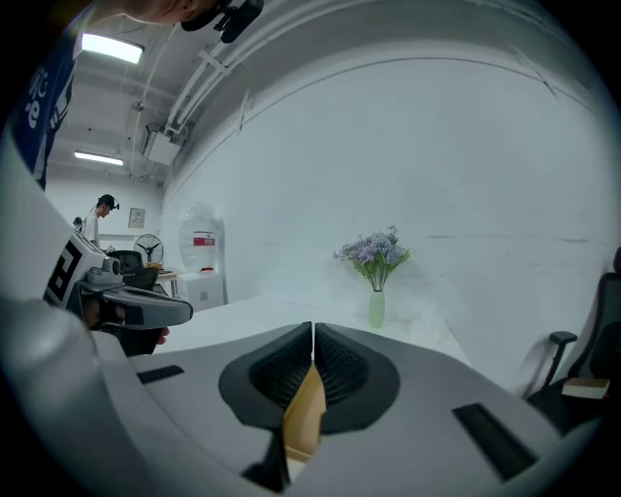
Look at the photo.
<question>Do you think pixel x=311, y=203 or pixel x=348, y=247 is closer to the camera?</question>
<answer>Pixel x=348, y=247</answer>
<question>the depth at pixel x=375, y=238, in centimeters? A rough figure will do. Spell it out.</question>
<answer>Forty-three centimetres</answer>
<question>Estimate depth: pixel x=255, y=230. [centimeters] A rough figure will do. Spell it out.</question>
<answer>Eighty-seven centimetres</answer>
